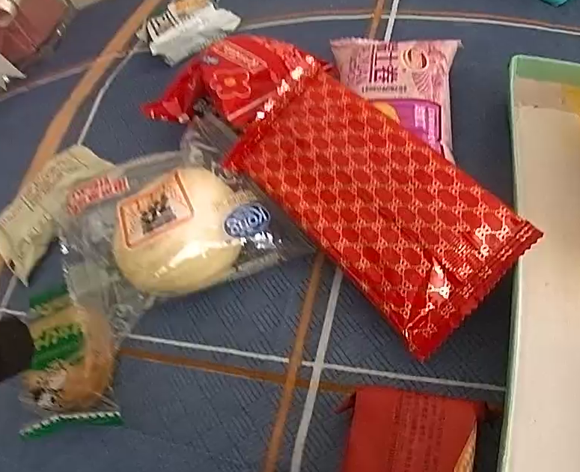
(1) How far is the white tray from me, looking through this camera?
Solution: roughly 14.3 centimetres
